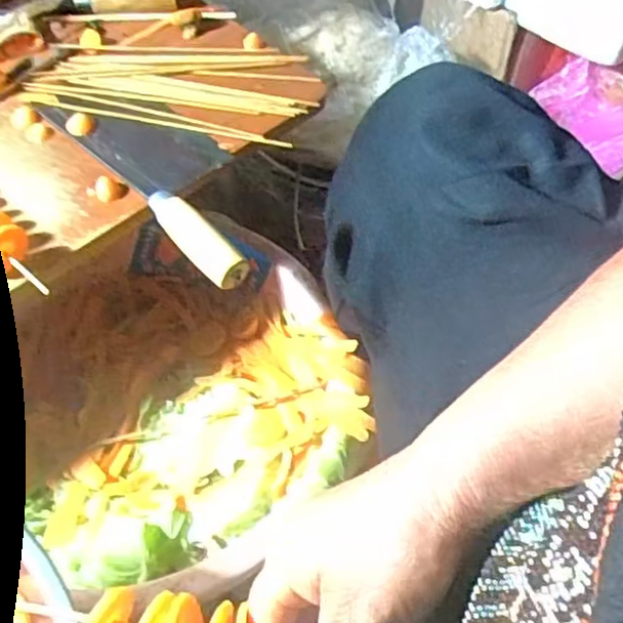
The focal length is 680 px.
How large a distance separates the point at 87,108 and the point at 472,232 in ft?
1.34

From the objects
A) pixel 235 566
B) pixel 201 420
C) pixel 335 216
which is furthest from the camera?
pixel 201 420

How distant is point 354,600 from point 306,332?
0.37 meters

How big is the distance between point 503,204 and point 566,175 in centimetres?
4.0

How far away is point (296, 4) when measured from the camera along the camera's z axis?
0.86 m

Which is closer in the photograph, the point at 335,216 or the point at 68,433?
the point at 335,216

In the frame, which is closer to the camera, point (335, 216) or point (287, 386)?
point (335, 216)

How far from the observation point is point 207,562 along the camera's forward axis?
1.616ft

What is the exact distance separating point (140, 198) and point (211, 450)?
0.22m

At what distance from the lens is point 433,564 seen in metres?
0.27

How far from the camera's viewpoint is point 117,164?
1.856 feet

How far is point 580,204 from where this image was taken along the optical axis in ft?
1.08

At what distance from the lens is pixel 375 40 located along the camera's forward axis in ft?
2.87

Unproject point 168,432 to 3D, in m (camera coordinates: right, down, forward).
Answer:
(-0.125, 0.106, 0.595)

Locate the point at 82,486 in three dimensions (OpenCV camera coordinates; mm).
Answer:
(-189, 144, 561)

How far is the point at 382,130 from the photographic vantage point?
37.0cm

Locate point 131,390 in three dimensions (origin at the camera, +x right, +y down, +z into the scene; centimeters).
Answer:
(-16.6, 7.3, 62.6)

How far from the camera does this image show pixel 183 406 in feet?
2.00

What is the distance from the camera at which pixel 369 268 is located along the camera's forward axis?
1.261 feet

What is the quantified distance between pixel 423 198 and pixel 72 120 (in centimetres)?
37.3

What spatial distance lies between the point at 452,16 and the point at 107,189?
582 mm

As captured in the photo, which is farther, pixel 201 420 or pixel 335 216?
pixel 201 420

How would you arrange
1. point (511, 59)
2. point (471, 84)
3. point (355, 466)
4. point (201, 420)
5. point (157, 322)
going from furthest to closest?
point (511, 59)
point (157, 322)
point (201, 420)
point (355, 466)
point (471, 84)
